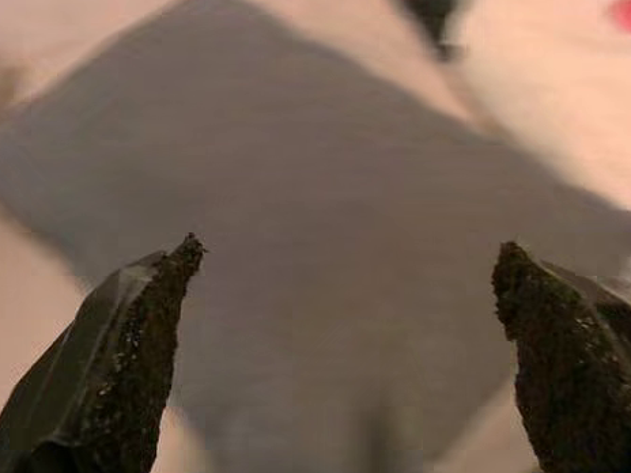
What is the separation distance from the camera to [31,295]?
367 millimetres

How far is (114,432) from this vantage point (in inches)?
2.94

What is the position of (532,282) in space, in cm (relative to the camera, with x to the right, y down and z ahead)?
(3.9, 0.8, 10.2)

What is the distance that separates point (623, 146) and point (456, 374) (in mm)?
221

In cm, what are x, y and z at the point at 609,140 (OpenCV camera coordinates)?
(19.7, -6.5, 37.4)

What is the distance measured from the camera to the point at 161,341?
0.314 ft

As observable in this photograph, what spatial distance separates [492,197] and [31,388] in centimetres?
24.3

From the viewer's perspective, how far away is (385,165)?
0.968 feet

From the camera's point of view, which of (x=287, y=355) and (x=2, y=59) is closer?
(x=287, y=355)

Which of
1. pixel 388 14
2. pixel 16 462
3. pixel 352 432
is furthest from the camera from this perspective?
pixel 388 14

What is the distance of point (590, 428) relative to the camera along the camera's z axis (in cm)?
8.1

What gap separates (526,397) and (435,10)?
452 mm

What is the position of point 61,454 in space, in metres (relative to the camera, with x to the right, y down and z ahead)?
(-0.031, 0.026, 0.067)

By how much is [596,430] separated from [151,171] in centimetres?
30.5

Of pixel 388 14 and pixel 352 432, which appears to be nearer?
pixel 352 432

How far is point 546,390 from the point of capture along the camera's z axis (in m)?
0.095

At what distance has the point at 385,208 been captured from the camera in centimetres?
28.4

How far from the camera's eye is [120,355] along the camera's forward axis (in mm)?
77

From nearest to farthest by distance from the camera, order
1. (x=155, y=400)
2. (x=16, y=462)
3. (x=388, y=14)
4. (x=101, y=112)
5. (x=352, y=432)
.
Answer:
1. (x=16, y=462)
2. (x=155, y=400)
3. (x=352, y=432)
4. (x=101, y=112)
5. (x=388, y=14)

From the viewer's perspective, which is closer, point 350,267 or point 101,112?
point 350,267

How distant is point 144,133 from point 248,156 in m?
0.079

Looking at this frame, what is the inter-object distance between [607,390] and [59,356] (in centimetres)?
7.5

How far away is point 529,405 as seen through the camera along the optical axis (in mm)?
102
